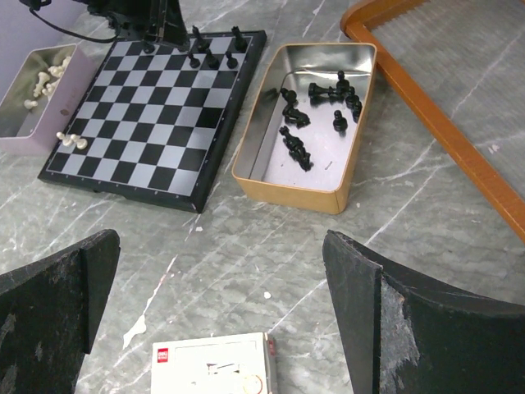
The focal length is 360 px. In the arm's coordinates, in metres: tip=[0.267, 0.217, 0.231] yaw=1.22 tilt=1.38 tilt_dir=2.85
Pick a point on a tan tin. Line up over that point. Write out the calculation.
Tan tin: pixel (290, 193)
Spot straight below the gripper: (303, 324)
Gap right in the image ≈ 0.004 m
Gap up in the image ≈ 0.120 m
Image right, in the arm's axes = (cos(yaw), sin(yaw)) = (cos(1.22), sin(1.22)) = (0.344, 0.939)
Image up, in the arm's axes = (-sin(yaw), cos(yaw)) = (-0.939, 0.344)
Move = gap right × image right + gap up × image up = 0.004 × (0.344, 0.939) + 0.120 × (-0.939, 0.344) = (-0.111, 0.045) m
New position = tip + move = (0.267, 0.217) + (-0.111, 0.045) = (0.156, 0.262) m
Distance to move = √((-0.111)² + 0.045²) = 0.120 m
Lined up before the move (within 0.02 m)? 0.120 ≥ 0.02, so no
